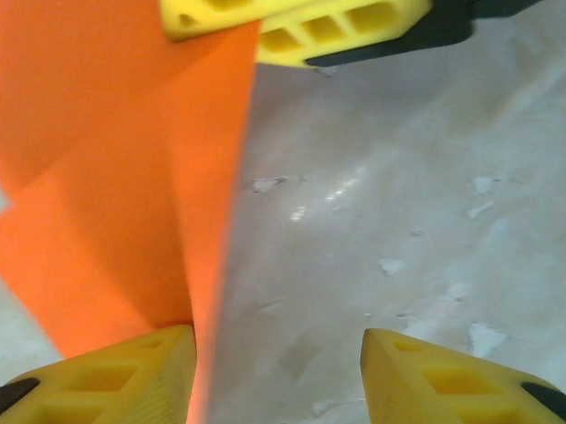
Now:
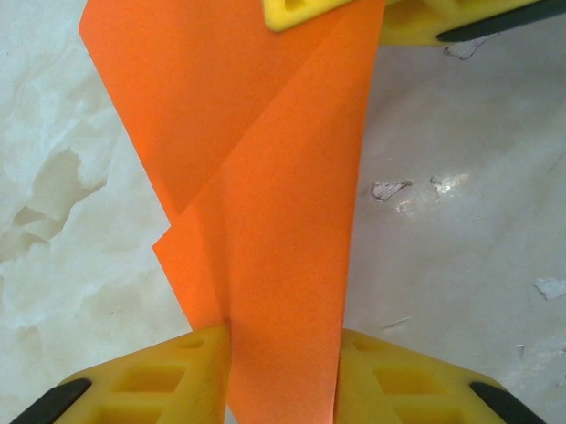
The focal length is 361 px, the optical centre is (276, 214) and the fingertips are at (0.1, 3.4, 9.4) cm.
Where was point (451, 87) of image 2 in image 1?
[319, 100]
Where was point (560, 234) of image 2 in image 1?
[397, 224]
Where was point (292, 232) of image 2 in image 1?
[171, 218]
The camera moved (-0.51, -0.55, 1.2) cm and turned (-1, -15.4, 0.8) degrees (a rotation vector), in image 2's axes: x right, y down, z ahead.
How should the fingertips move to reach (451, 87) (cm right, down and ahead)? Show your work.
Match in image 1: (319, 100)
Lens distortion: small, but the parallax is too slight for a reliable depth
Estimated depth: about 11.4 cm
Right of the camera = (x - centre x) * depth / focal length = (451 - 276) * 11.4 / 361 = 5.5 cm
Down from the camera = (y - centre y) * depth / focal length = (87 - 214) * 11.4 / 361 = -4.0 cm
From the fingertips = (right, down, depth) - fingertips = (5.5, -4.0, 11.4) - (0.1, 3.4, 9.4) = (5.4, -7.4, 2.0) cm
Between the fingers? no
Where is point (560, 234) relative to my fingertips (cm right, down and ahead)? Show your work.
Match in image 1: (397, 224)
Lens distortion: too large to triangulate
Estimated depth: about 10.4 cm
Right of the camera = (x - centre x) * depth / focal length = (560 - 276) * 10.4 / 361 = 8.2 cm
Down from the camera = (y - centre y) * depth / focal length = (234 - 214) * 10.4 / 361 = 0.6 cm
From the fingertips = (right, down, depth) - fingertips = (8.2, 0.6, 10.4) - (0.1, 3.4, 9.4) = (8.1, -2.8, 1.0) cm
Between the fingers? no
